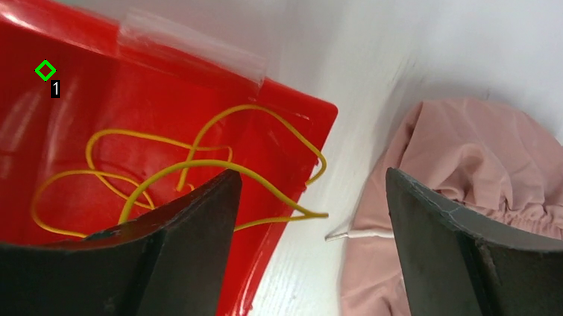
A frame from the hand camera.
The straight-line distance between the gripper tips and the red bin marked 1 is 13.3 cm.
